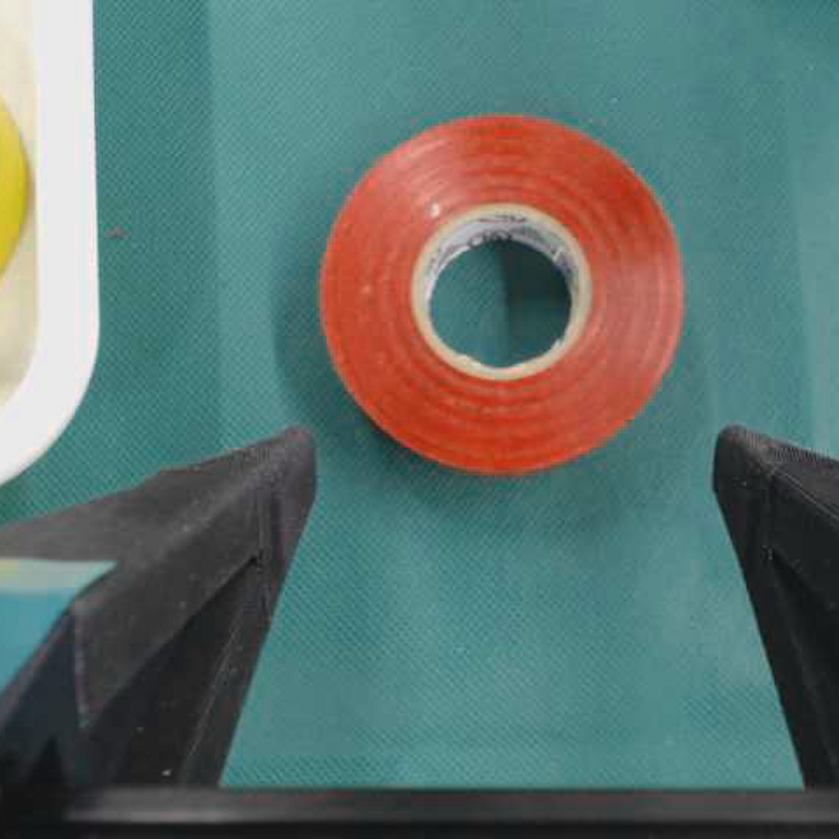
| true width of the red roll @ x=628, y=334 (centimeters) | 7.4 |
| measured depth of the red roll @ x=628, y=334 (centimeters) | 22.5 |
